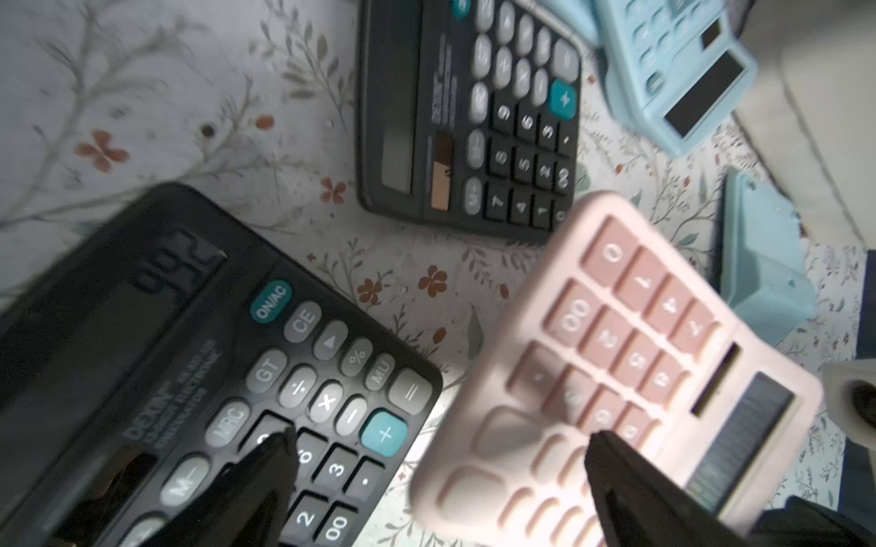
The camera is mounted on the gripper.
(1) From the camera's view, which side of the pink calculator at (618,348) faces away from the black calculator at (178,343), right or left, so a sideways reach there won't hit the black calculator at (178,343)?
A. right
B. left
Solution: A. right
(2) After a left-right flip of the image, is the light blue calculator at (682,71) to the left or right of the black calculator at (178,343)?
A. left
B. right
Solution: A. left
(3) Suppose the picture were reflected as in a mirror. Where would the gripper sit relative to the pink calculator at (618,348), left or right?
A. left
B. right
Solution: B. right
